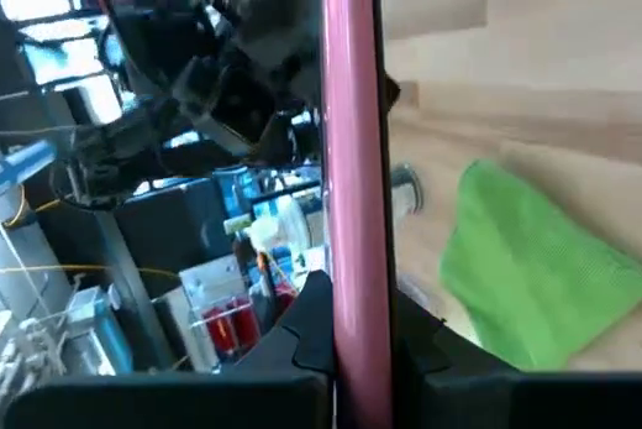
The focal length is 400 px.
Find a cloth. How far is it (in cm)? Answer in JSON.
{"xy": [546, 284], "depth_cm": 32.6}
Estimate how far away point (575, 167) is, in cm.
28.7
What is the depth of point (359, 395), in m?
0.071
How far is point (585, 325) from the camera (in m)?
0.301
